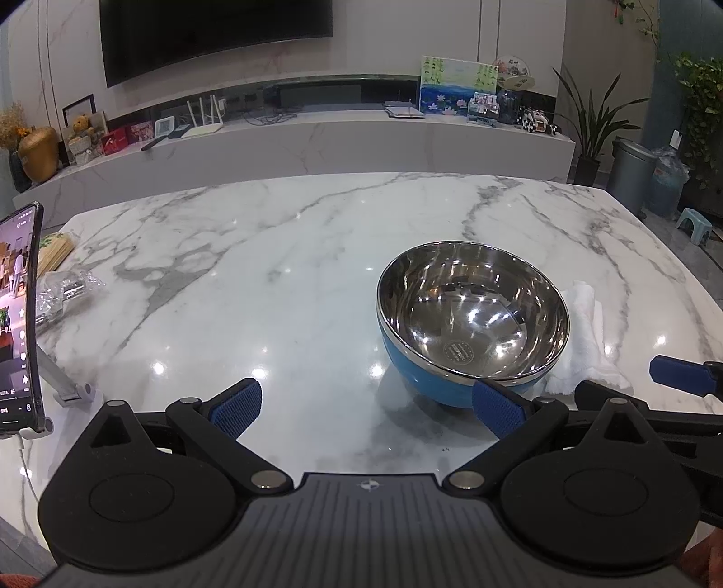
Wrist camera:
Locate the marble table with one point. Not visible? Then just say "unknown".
x=271, y=272
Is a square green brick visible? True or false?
False
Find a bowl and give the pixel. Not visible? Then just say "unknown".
x=470, y=317
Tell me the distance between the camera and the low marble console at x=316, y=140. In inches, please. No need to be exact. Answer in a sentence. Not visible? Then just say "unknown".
It's roughly 52 inches from the lens.
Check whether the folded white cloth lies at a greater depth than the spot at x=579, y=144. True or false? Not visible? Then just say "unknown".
False
